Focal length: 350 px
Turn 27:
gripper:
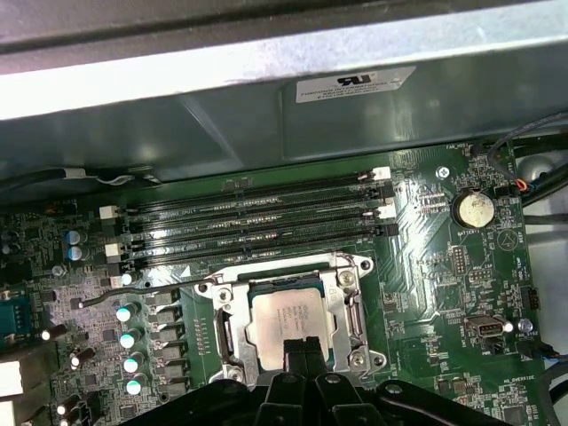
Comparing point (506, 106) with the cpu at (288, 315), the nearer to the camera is point (506, 106).
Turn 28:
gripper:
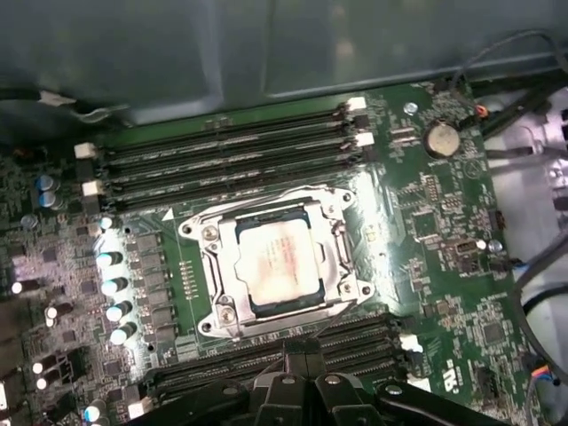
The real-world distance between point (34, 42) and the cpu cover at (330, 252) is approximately 15.9 centimeters.
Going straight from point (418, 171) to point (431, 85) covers 5.5 centimeters.
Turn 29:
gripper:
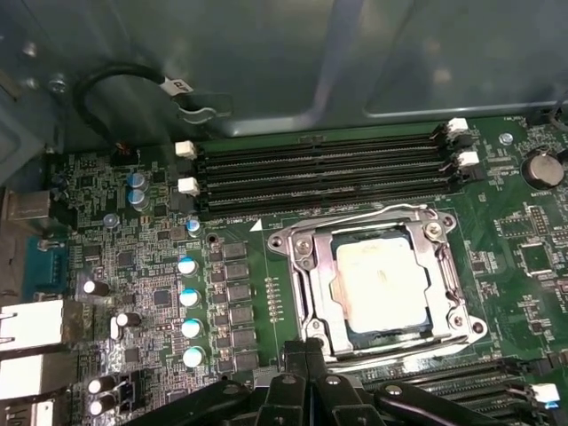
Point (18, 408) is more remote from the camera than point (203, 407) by 4.0 centimeters.
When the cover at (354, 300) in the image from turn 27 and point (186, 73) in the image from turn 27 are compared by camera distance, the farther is the cover at (354, 300) in the image from turn 27.
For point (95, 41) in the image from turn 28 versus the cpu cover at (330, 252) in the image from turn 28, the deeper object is the cpu cover at (330, 252) in the image from turn 28.
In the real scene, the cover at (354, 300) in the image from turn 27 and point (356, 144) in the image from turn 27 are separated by 8.5 centimeters, point to point.
